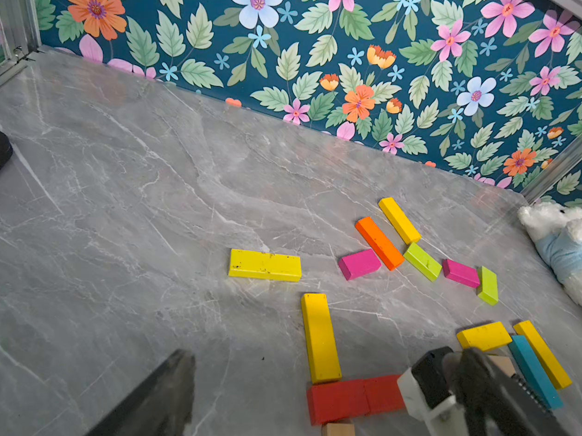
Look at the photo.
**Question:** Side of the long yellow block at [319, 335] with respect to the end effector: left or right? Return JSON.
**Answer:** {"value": "left"}

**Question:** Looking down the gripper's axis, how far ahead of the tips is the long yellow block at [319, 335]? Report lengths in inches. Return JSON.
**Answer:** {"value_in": 7.0}

